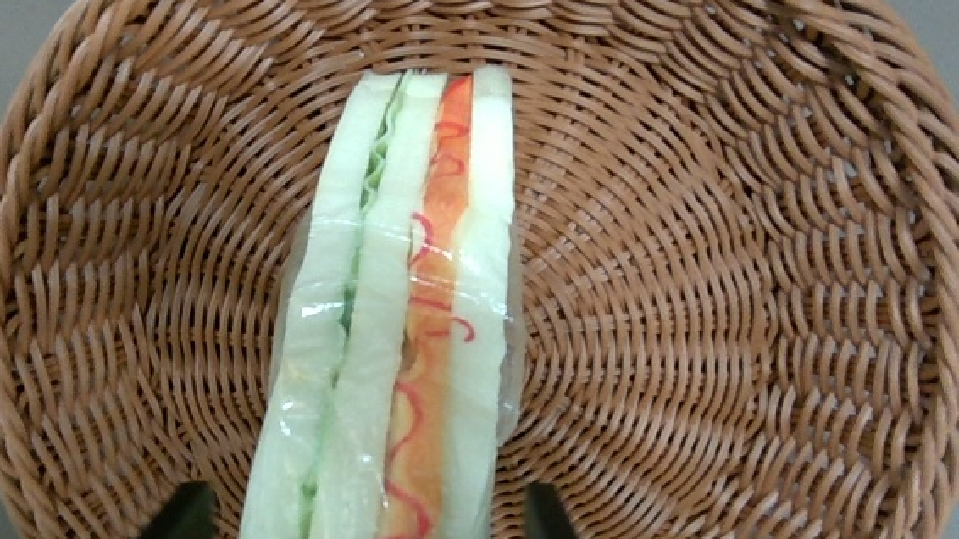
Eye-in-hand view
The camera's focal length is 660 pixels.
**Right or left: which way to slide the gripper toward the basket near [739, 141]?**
right

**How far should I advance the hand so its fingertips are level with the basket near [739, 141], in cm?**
6.1

